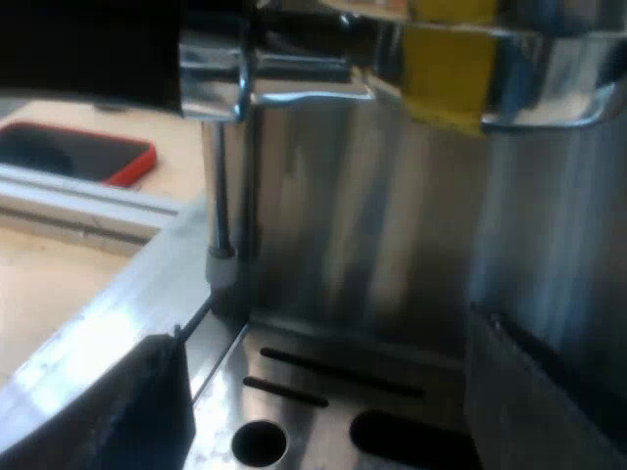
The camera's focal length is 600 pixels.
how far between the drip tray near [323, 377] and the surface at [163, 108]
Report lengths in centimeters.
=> 12.6 centimeters
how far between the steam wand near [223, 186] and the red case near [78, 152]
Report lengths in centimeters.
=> 28.8 centimeters
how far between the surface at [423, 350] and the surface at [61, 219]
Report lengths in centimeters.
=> 26.0 centimeters
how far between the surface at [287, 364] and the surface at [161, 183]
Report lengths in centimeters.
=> 25.6 centimeters
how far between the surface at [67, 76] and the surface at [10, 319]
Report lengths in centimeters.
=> 24.7 centimeters
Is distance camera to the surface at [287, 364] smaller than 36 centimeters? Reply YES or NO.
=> YES
